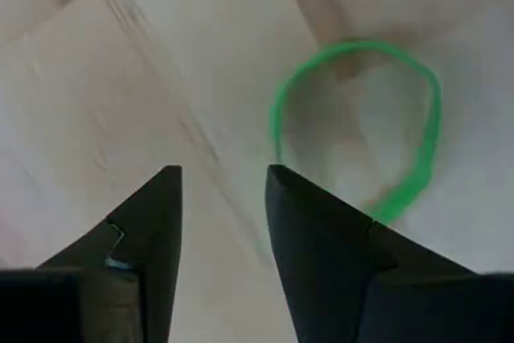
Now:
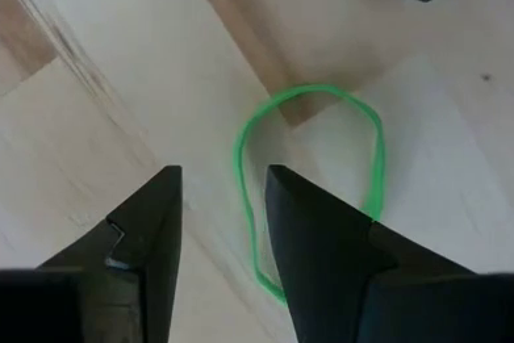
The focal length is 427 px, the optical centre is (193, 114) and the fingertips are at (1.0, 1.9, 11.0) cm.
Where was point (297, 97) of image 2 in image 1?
[349, 52]
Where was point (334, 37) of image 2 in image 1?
out of view
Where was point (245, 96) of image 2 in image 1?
[292, 47]
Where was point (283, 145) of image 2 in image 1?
[327, 103]
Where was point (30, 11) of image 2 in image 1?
out of view
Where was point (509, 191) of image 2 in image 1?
out of view
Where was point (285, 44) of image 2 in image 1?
out of view
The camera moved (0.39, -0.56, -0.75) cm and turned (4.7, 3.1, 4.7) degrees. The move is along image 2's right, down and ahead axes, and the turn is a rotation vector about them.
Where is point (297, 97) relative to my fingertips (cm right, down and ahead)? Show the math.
Same point in image 1: (349, 52)
Lens distortion: small
Without the rotation = (349, 52) rotated by (-4.7, -3.1, -4.7) degrees = (318, 77)
Disparity in x = 318 − 297 = 21 px
Pixels from centre = 318 − 193 = 125 px
Depth = (focal length × move right − pixels from centre × move ahead) / disparity = (427 × 0.39 − 125 × (-0.75)) / 21 = (166.53 − (-93.75)) / 21 = 260.28 / 21 = 12.4 cm
Right of the camera = (x − centre x) × depth / focal length = (297 − 193) × 12.4 / 427 = 3.0 cm
Down from the camera = (y − centre y) × depth / focal length = (97 − 114) × 12.4 / 427 = -0.5 cm
From the fingertips = (right, down, depth) − fingertips = (3.0, -0.5, 12.4) − (1.0, 1.9, 11.0) = (2.0, -2.4, 1.4) cm
If I closed now, would that point be between the fingertips? no
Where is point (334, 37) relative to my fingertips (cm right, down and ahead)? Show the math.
Same point in image 1: out of view, so can't triangulate
Estimated depth ≈ 11.8 cm
Right of the camera = (x − centre x) × depth / focal length = (334 − 193) × 11.8 / 427 = 3.9 cm
Down from the camera = (y − centre y) × depth / focal length = (37 − 114) × 11.8 / 427 = -2.1 cm
From the fingertips = (right, down, depth) − fingertips = (3.9, -2.1, 11.8) − (1.0, 1.9, 11.0) = (2.9, -4.0, 0.8) cm
If I closed now, would that point be between the fingertips? no
